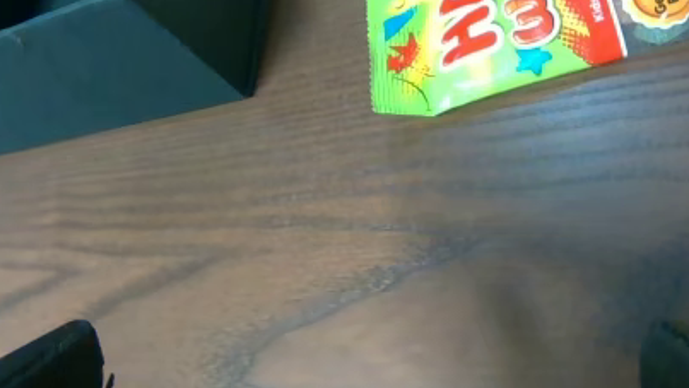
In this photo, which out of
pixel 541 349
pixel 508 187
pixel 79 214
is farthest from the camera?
pixel 79 214

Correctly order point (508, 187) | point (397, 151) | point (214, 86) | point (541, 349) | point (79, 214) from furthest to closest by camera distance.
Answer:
point (79, 214)
point (214, 86)
point (397, 151)
point (508, 187)
point (541, 349)

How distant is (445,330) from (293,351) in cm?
5.6

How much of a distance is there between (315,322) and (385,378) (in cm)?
3.3

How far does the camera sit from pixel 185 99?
260mm

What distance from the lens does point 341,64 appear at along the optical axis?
24.2 cm

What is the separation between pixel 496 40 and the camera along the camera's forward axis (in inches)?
7.73

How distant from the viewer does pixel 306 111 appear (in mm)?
240

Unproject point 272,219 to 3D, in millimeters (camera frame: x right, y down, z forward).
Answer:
(-29, 10, 227)

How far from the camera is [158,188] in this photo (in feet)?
0.863

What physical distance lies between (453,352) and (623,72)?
11.1 centimetres

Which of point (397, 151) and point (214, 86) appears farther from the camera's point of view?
point (214, 86)

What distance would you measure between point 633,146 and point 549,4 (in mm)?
58

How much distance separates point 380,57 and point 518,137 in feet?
0.213

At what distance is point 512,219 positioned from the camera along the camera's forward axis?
18.4cm

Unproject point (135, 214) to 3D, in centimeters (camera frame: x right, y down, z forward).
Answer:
(-9.7, 0.9, 26.3)

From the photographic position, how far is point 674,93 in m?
0.175

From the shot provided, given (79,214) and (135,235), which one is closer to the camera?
(135,235)

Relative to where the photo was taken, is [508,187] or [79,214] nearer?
[508,187]

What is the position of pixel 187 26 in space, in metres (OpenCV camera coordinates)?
(-0.063, -0.068, 0.222)

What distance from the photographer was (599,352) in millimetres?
159

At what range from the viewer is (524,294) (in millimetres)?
174
